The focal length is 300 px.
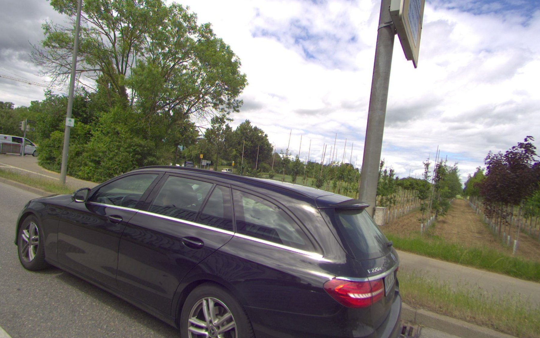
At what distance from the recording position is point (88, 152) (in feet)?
62.2

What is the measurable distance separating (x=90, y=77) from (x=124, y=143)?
9.21 meters

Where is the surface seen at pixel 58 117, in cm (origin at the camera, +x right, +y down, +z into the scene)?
(-1523, -358, 2124)

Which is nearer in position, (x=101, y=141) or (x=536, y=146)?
(x=536, y=146)

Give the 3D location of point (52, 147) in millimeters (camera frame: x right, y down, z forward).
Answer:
(-15329, -1429, 20674)

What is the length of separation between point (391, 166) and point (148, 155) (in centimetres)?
1508

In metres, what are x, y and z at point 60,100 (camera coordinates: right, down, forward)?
(-15.73, -4.97, 22.19)

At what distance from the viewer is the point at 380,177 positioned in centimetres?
550

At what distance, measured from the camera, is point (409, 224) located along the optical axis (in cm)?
2024

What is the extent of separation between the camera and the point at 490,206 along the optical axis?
77.0 ft

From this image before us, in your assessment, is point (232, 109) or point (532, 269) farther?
point (232, 109)

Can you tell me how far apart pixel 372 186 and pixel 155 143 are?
60.0ft

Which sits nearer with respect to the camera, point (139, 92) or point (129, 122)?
point (139, 92)

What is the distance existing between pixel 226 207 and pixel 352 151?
56.2ft

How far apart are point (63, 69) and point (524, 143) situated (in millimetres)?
24134

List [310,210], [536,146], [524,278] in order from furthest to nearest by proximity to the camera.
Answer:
[536,146] → [524,278] → [310,210]

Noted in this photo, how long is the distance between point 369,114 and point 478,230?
2222 cm

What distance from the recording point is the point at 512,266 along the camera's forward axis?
30.5 ft

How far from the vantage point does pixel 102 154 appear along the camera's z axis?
1795 centimetres

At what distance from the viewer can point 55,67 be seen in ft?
61.2

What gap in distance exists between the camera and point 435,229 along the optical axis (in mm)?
18031

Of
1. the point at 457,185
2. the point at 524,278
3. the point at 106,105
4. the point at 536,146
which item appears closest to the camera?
the point at 524,278

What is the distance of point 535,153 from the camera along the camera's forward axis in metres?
12.4
